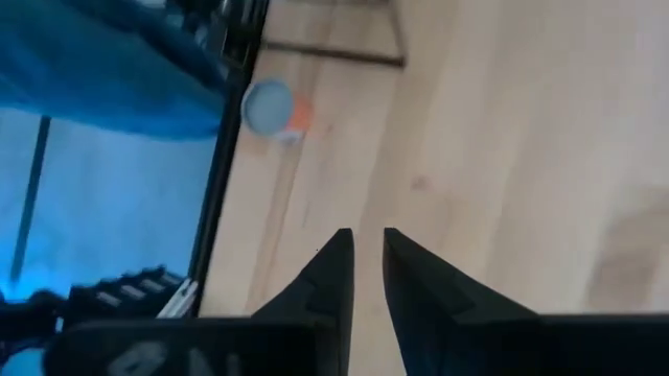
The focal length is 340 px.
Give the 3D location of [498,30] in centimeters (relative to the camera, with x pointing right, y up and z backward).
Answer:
(17.3, 16.4, -35.3)

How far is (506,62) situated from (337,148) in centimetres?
20.3

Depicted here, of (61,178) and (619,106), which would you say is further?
(61,178)

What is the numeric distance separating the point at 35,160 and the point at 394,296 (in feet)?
7.399

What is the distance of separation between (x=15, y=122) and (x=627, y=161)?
2451mm

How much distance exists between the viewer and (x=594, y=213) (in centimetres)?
32.4

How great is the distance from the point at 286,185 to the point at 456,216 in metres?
0.203

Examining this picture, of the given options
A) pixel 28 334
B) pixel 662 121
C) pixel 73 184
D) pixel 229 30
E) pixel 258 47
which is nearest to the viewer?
pixel 662 121

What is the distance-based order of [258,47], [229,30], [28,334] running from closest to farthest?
[229,30], [258,47], [28,334]

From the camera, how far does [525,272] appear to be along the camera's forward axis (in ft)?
1.120

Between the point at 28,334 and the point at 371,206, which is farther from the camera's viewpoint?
the point at 28,334

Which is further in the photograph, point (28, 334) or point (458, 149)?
point (28, 334)

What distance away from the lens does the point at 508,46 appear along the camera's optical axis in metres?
0.350

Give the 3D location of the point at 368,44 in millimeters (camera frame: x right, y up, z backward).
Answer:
(41, 167, -396)

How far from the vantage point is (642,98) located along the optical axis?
12.36 inches

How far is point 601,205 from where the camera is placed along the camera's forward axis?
0.322m

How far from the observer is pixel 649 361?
0.113 ft

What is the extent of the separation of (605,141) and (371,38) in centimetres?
26.4

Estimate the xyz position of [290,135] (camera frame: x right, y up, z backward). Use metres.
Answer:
(-0.050, 0.060, -0.395)

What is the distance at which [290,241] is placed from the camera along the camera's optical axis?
1.387ft

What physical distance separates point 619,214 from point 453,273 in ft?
1.143

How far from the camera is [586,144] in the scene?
1.073 ft

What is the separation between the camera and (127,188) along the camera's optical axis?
154.4cm
